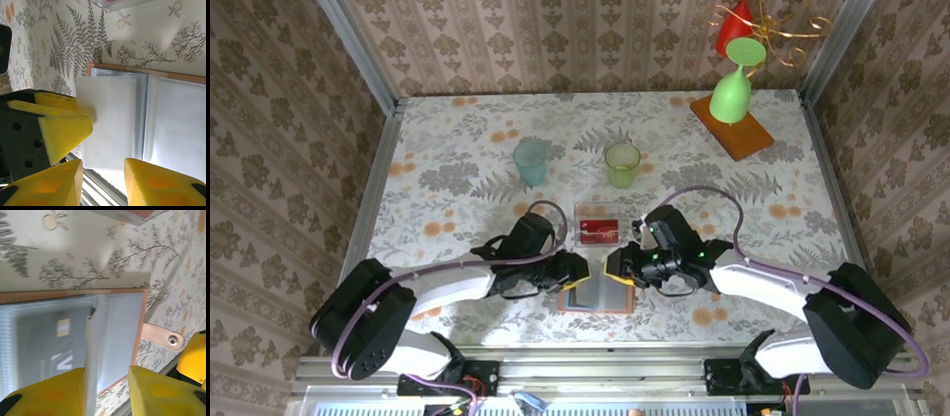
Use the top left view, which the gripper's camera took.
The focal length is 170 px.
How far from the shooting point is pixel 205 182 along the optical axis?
0.398 ft

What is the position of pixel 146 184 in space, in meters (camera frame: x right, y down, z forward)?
(0.017, 0.031, 0.064)

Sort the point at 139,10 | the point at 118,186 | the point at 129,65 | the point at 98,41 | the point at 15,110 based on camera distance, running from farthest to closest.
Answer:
the point at 118,186 > the point at 98,41 > the point at 129,65 > the point at 139,10 > the point at 15,110

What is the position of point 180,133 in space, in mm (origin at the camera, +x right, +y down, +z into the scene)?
(58, 23, 125)

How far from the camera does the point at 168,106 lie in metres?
0.128

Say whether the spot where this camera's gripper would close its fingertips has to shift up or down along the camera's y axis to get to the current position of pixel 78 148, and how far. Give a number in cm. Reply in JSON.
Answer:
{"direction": "down", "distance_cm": 4.1}

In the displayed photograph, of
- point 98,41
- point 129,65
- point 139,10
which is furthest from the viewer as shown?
point 98,41

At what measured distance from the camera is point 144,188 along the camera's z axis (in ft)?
0.198

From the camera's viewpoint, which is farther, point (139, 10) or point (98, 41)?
point (98, 41)

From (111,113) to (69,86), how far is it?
12.1 cm

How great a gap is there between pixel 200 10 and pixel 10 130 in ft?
0.473

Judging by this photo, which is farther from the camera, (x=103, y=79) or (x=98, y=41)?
(x=98, y=41)

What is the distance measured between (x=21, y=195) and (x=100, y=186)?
8.99 inches

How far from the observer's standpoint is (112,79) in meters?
0.143

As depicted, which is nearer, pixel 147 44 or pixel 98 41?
pixel 147 44

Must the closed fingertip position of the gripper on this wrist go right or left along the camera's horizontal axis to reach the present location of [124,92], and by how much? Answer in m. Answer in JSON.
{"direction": "right", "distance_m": 0.018}

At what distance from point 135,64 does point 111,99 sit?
0.039 m

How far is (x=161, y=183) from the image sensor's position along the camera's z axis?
0.071 m

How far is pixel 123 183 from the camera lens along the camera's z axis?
0.705 feet

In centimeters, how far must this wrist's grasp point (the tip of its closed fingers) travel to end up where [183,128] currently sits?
6.8

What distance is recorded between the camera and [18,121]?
108 millimetres

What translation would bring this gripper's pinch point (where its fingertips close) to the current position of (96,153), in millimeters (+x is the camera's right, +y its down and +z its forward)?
(-8, 17, 79)

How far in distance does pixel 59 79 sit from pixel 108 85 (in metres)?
0.153

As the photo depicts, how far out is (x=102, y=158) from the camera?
173 mm

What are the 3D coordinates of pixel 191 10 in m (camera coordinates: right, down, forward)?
(0.057, -0.060, 0.107)

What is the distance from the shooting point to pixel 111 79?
143mm
